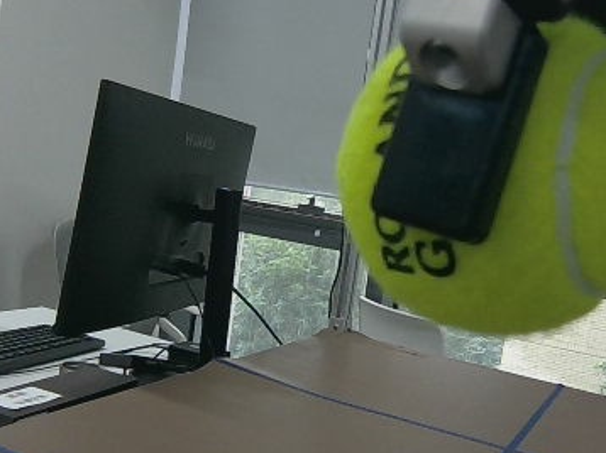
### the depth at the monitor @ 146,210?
About 107.5 centimetres from the camera.

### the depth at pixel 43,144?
About 236.0 centimetres from the camera.

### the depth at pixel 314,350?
About 120.7 centimetres from the camera.

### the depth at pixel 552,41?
About 13.4 centimetres from the camera.

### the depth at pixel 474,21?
About 12.2 centimetres from the camera.

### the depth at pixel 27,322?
About 153.9 centimetres from the camera.

